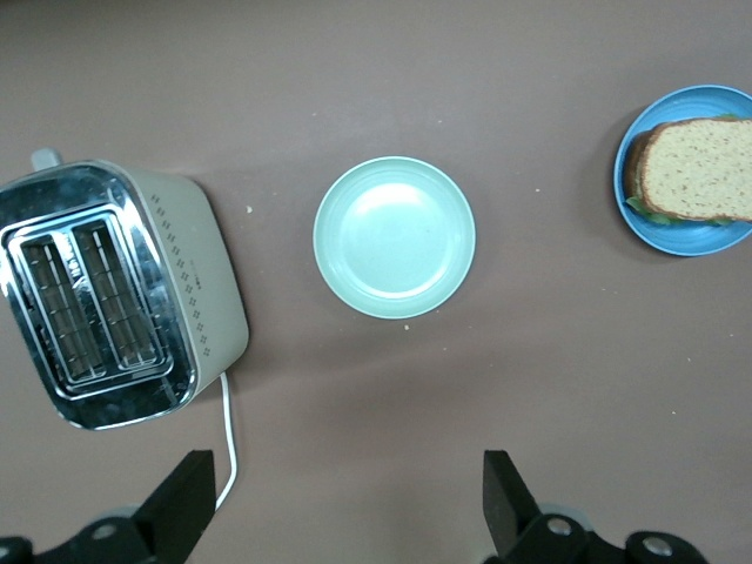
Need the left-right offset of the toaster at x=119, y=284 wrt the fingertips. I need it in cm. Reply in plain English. I need to move sideways to line up with the toaster at x=119, y=284, and the move is 23.8cm left.
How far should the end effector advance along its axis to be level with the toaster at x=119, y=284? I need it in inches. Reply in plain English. The remaining forward travel before the fingers are even with the toaster at x=119, y=284 is 10.6in.
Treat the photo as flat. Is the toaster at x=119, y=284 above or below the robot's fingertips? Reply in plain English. In the photo, the toaster at x=119, y=284 is above the robot's fingertips.
